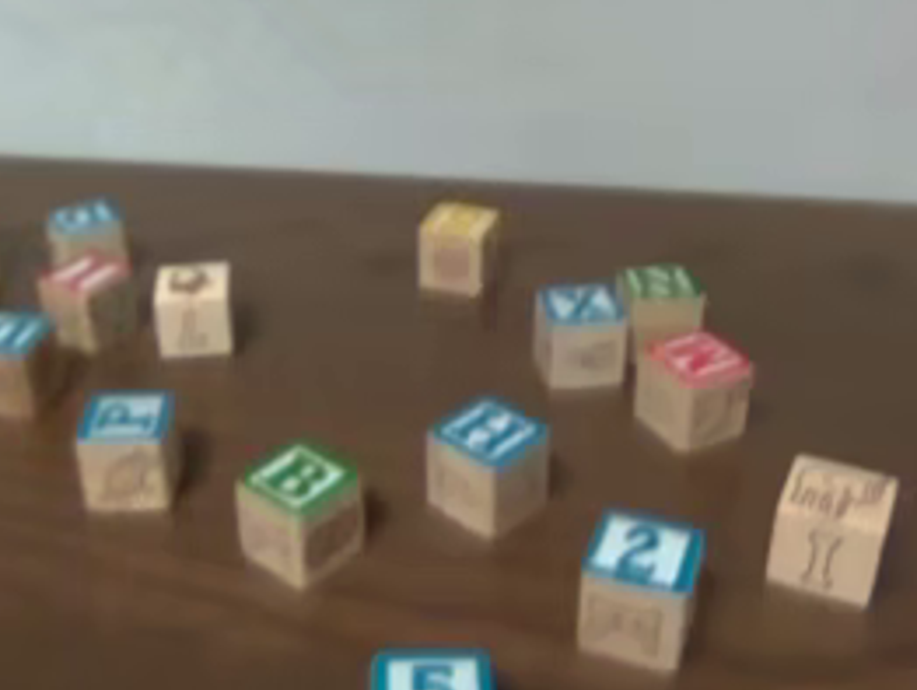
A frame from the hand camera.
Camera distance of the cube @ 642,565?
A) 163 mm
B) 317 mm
B) 317 mm
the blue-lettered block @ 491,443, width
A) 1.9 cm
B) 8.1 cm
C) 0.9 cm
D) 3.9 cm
D) 3.9 cm
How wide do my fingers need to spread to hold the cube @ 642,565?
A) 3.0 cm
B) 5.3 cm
A) 3.0 cm
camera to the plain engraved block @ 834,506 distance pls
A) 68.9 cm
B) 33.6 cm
B) 33.6 cm
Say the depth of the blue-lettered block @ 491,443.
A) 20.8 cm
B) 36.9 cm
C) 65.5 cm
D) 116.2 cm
B) 36.9 cm
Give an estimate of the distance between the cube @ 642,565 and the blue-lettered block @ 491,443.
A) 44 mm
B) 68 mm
B) 68 mm
